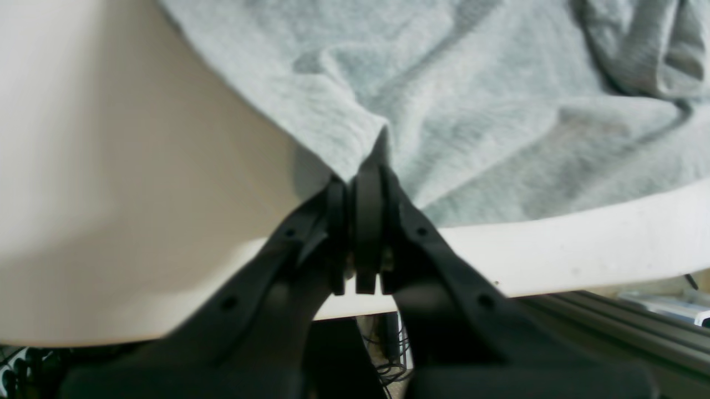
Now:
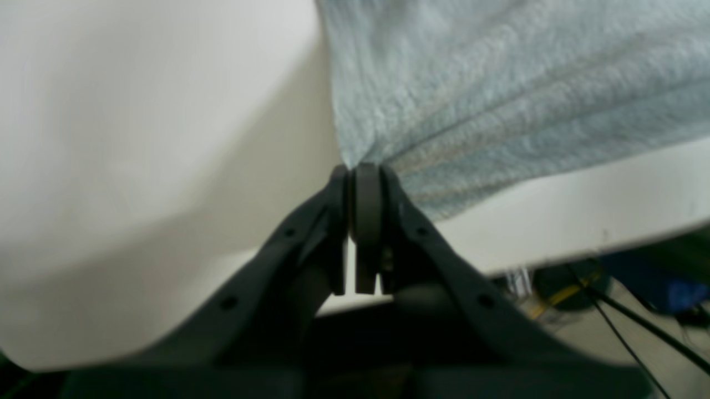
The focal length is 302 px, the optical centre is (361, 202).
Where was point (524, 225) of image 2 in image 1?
hidden
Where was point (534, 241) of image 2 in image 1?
hidden
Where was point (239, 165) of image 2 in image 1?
[110, 109]
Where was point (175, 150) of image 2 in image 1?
[20, 66]
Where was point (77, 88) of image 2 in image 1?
out of view
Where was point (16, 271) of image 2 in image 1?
out of view
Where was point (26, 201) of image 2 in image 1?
out of view
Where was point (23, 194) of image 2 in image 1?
out of view
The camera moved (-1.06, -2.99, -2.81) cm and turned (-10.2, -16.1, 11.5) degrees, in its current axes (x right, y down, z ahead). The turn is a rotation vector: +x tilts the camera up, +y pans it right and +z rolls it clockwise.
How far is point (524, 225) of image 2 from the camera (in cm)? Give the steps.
In image 1: hidden, so can't triangulate
Estimated depth ≈ 18.6 cm
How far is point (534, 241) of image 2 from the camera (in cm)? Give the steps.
In image 1: hidden, so can't triangulate
Estimated depth ≈ 18.7 cm
